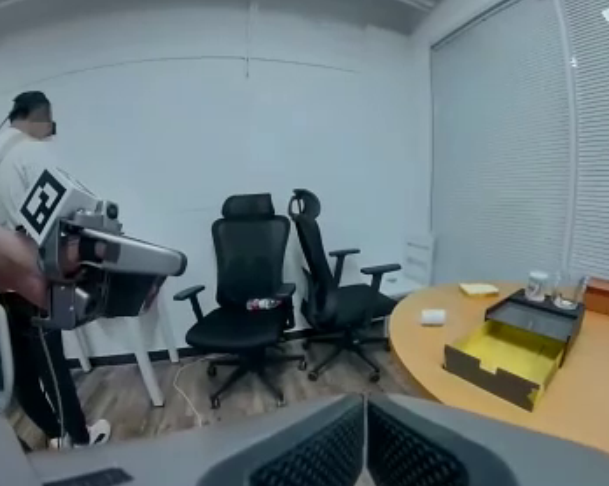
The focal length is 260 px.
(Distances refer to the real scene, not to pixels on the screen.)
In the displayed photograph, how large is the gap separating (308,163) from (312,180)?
5.17 inches

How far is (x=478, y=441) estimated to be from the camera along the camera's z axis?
4.7 cm

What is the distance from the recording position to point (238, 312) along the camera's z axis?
1644mm

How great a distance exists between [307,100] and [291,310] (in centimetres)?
150.9

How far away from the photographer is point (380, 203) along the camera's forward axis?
2.083 meters

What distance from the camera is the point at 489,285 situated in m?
0.847

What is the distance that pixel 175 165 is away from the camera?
5.906 ft

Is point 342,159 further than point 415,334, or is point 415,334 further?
point 342,159

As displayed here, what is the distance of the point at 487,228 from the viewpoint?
137.5 cm

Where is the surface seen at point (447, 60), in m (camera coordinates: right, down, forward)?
(0.979, -1.409, 1.594)

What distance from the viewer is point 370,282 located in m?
2.121

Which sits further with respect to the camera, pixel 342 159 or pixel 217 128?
pixel 342 159

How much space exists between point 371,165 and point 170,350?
2.090m

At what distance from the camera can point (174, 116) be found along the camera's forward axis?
1763 mm

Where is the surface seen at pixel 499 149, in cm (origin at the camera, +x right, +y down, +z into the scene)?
(110.3, -58.4, 124.3)

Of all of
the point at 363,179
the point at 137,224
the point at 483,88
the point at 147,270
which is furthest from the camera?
the point at 363,179

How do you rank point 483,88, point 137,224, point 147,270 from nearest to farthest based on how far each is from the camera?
point 147,270 < point 483,88 < point 137,224

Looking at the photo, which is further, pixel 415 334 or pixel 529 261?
pixel 529 261

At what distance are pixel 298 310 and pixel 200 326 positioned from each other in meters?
0.786

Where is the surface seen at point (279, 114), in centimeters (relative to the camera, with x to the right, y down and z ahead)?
(-20.9, -93.1, 188.8)

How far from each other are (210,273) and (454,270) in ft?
5.747

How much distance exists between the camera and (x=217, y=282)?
5.715 ft

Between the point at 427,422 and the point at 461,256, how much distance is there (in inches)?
73.72
